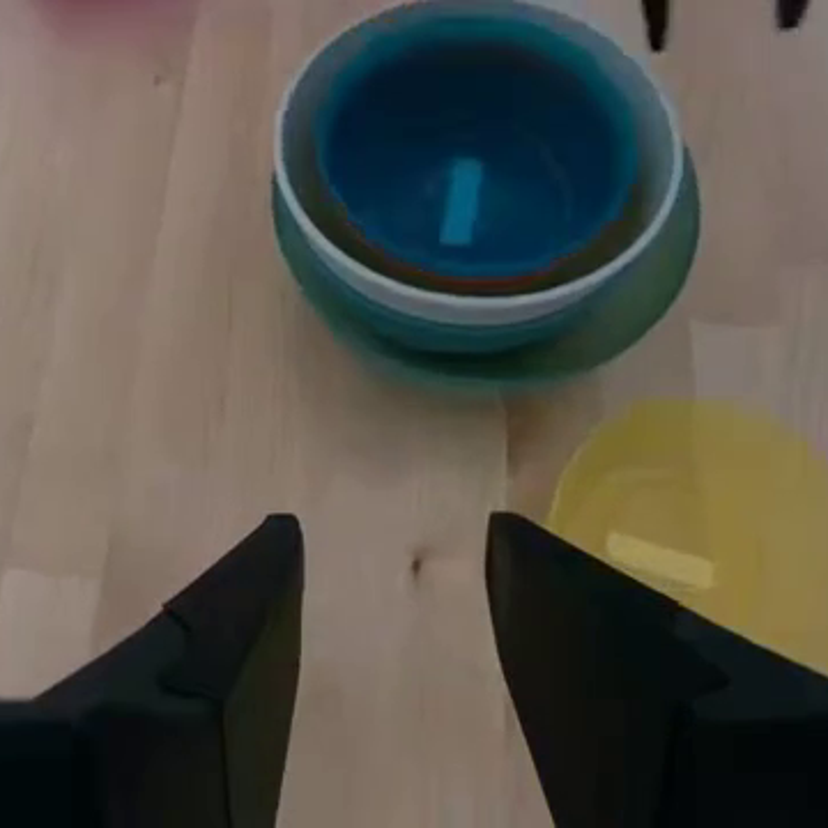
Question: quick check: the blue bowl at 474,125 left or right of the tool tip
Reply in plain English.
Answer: Measured against the claw, the blue bowl at 474,125 lies right.

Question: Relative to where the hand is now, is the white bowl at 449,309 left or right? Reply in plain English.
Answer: To line up with the white bowl at 449,309, the gripper must shift right.

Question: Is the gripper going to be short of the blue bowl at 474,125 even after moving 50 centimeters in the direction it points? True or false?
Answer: False

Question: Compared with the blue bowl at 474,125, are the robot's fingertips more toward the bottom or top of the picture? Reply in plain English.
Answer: The robot's fingertips are closer to the bottom edge than the blue bowl at 474,125.

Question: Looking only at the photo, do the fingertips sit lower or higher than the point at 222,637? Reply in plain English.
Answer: In the photo, the fingertips appear higher than the point at 222,637.

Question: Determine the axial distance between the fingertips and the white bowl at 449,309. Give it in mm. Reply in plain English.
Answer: The approach-axis offset between the TCP and the white bowl at 449,309 is 158 millimeters.

